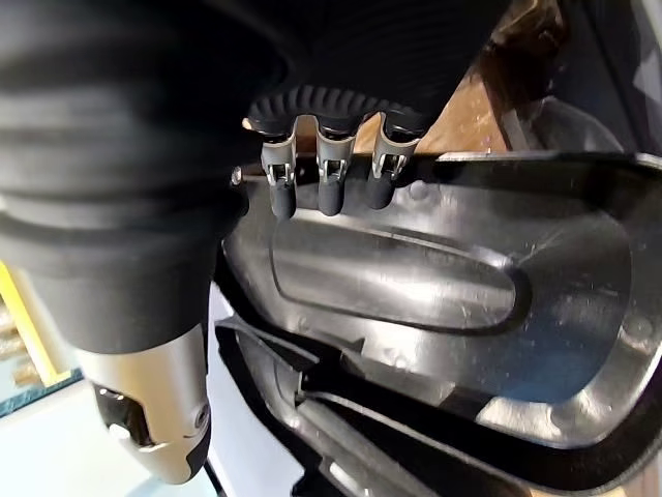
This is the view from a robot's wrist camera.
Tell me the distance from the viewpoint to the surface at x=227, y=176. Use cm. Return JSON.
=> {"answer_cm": 6.3}
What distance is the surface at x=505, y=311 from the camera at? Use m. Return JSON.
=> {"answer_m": 0.145}
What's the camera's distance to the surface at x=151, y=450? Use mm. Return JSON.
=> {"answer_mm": 87}
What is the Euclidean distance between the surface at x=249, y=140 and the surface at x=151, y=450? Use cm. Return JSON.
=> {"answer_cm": 8.3}
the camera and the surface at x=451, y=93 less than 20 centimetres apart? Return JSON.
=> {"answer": true}
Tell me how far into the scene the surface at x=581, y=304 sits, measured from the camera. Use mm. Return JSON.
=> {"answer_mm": 131}
